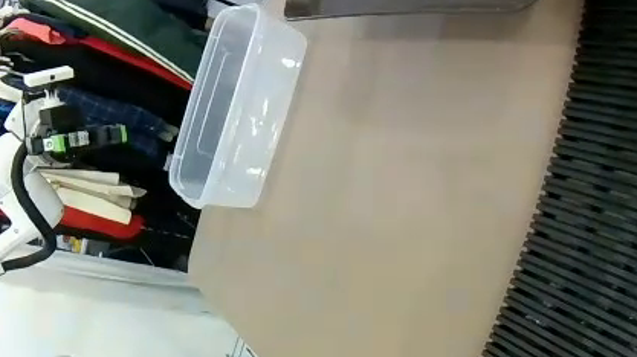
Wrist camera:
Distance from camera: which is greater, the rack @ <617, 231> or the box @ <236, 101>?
the box
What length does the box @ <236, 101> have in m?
~0.301 m
